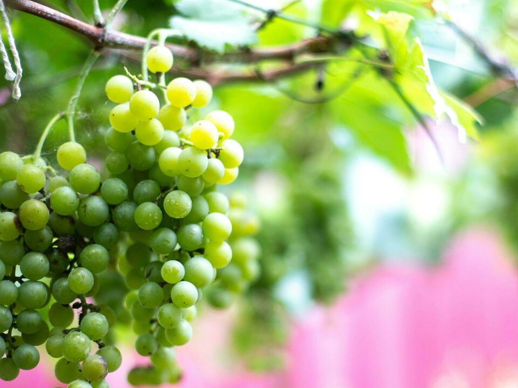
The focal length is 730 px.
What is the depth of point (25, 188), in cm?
35.6
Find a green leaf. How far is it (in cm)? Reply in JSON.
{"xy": [213, 22], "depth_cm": 46.8}
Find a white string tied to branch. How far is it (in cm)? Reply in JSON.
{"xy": [10, 40], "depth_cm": 34.7}
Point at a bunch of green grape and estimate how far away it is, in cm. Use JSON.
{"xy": [104, 239], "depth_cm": 37.3}
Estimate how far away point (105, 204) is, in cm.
37.4
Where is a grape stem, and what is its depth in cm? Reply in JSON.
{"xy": [78, 92], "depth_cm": 38.2}
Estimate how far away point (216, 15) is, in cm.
47.4
